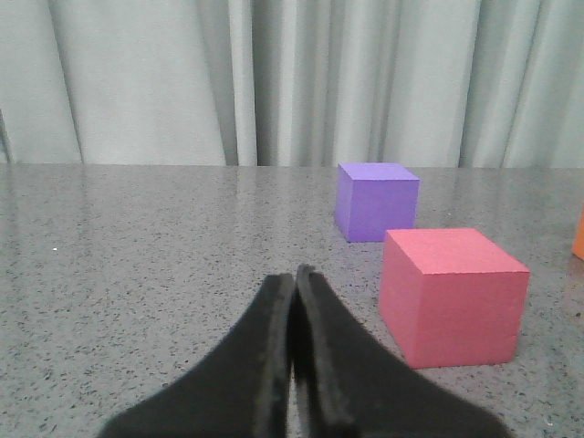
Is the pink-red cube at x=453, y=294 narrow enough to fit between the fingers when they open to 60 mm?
no
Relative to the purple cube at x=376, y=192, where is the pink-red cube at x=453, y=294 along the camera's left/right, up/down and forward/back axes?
11 mm right, then 56 mm down, then 157 mm back
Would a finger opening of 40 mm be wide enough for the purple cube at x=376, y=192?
no
